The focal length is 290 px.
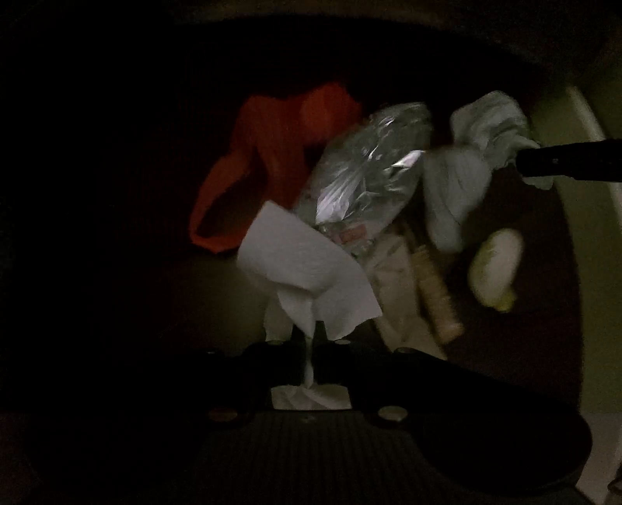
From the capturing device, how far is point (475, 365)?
24.5 centimetres

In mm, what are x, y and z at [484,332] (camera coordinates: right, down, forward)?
(185, 76, 250)

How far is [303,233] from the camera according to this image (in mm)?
126

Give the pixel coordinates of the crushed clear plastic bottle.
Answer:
(369,175)

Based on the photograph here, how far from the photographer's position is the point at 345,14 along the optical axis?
0.596 feet

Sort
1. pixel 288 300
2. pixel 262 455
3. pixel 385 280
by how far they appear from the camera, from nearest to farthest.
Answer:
pixel 262 455, pixel 288 300, pixel 385 280

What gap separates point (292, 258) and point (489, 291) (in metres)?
0.210

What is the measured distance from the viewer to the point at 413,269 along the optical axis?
24.4 cm

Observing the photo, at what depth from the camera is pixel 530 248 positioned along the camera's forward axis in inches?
10.46

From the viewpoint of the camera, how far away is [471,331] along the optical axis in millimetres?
249

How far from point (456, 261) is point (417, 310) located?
0.069 meters

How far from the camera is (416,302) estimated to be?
0.241m

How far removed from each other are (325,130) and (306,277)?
18.8cm

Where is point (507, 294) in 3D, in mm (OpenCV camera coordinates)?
(207, 36, 243)

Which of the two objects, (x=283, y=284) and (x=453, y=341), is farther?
(x=453, y=341)

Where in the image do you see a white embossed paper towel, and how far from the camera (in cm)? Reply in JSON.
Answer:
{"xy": [307, 268], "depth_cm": 12.7}

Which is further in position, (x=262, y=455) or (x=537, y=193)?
(x=537, y=193)

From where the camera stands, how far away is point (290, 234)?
0.413 ft

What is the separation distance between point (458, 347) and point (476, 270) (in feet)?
0.254
